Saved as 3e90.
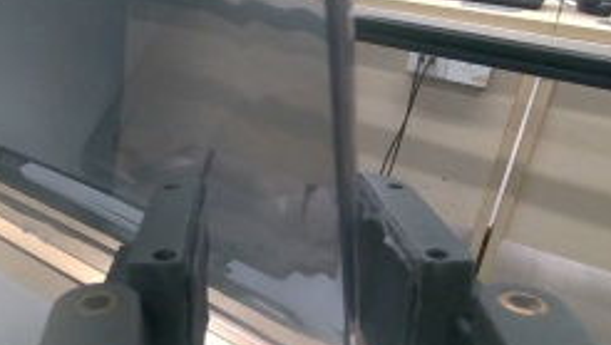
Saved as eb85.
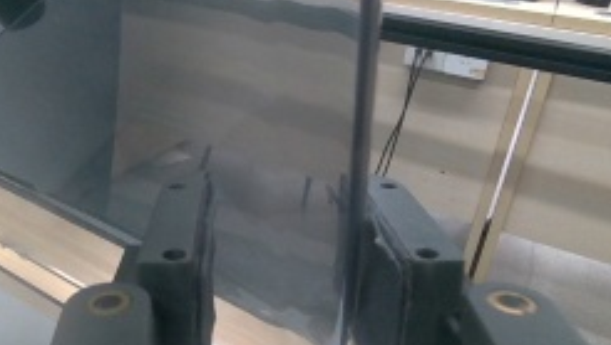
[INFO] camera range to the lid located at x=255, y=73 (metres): 0.09
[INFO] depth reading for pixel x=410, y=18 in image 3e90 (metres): 0.94
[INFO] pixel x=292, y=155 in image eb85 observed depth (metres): 0.09
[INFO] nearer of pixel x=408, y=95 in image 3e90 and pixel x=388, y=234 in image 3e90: pixel x=388, y=234 in image 3e90
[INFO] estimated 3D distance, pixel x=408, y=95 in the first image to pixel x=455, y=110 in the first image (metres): 0.11
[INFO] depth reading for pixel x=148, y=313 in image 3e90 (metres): 0.07
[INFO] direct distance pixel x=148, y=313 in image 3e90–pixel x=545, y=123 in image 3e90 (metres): 1.25
